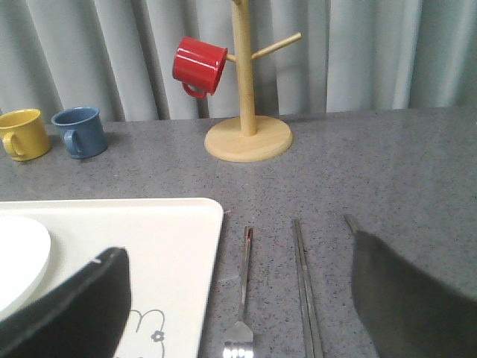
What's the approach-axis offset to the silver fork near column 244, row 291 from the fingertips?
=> Around 19.8 cm
